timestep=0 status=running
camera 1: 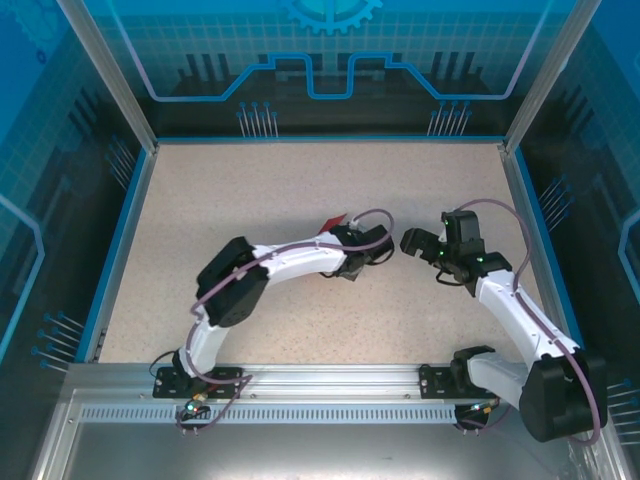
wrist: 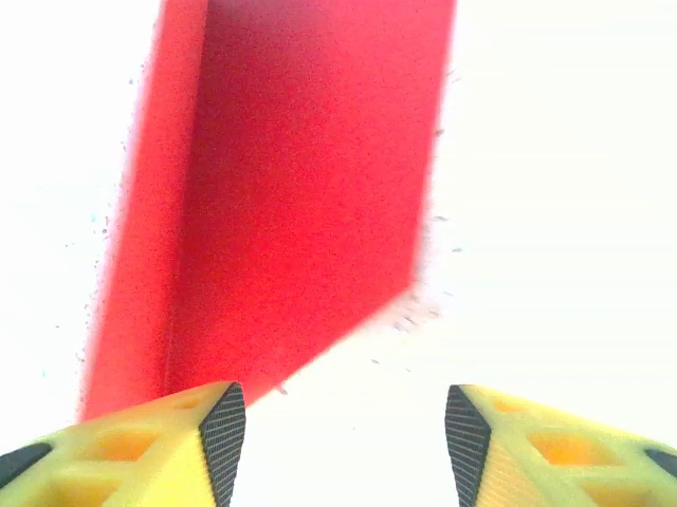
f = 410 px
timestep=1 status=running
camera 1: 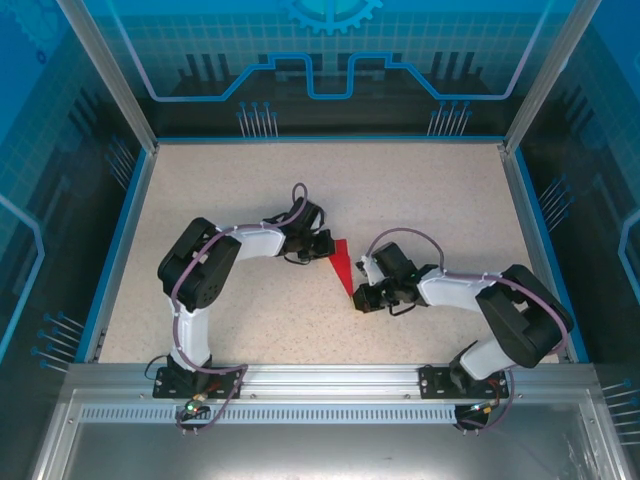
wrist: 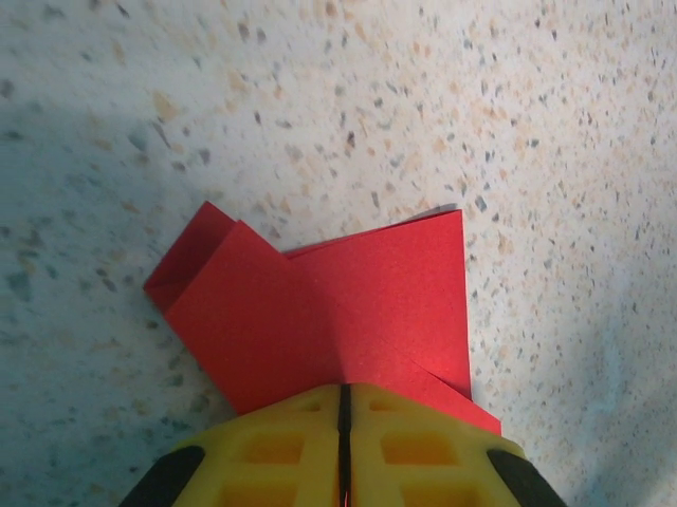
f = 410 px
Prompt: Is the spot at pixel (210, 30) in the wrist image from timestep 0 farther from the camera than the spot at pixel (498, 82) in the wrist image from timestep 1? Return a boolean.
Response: true

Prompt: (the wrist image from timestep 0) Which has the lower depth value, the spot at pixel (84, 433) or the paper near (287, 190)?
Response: spot at pixel (84, 433)

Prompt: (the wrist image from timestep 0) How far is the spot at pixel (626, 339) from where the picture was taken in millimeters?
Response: 113

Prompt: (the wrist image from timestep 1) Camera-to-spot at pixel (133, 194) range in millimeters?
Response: 66

